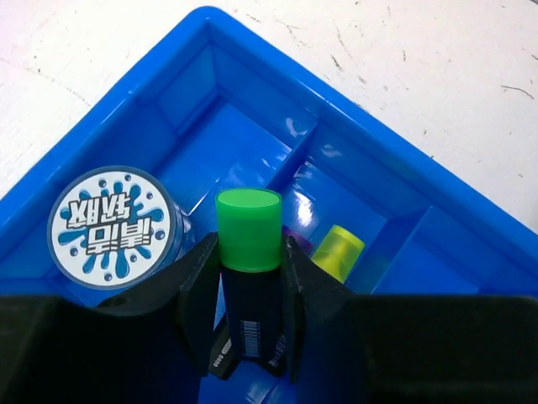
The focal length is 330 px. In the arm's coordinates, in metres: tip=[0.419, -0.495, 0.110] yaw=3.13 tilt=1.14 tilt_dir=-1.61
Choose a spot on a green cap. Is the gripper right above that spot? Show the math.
Green cap: pixel (249, 212)
Going straight down, the gripper lands at: (250, 242)
Error right in the image ≈ -0.002 m
Error up in the image ≈ 0.007 m
Image right, in the arm's axes = (cos(yaw), sin(yaw)) = (cos(3.13), sin(3.13)) = (-1.000, 0.012)
Image up, in the arm's axes = (-sin(yaw), cos(yaw)) = (-0.012, -1.000)
Move = error right · image right + error up · image up = -0.002 · (-1.000, 0.012) + 0.007 · (-0.012, -1.000) = (0.002, -0.007) m
New position = tip + move = (0.419, -0.495) + (0.002, -0.007) = (0.421, -0.502) m
Length of the move = √(0.002² + (-0.007)²) = 0.007 m
Lined up (within 0.02 m)? 0.007 < 0.02, so yes
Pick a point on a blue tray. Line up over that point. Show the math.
Blue tray: pixel (215, 113)
Going straight down, the gripper lands at: (250, 242)
Error right in the image ≈ -0.027 m
Error up in the image ≈ 0.111 m
Image right, in the arm's axes = (cos(yaw), sin(yaw)) = (cos(3.13), sin(3.13)) = (-1.000, 0.012)
Image up, in the arm's axes = (-sin(yaw), cos(yaw)) = (-0.012, -1.000)
Move = error right · image right + error up · image up = -0.027 · (-1.000, 0.012) + 0.111 · (-0.012, -1.000) = (0.026, -0.111) m
New position = tip + move = (0.419, -0.495) + (0.026, -0.111) = (0.445, -0.606) m
Length of the move = √(0.026² + (-0.111)²) = 0.114 m
Lined up to begin with (within 0.02 m)? 0.114 ≥ 0.02, so no
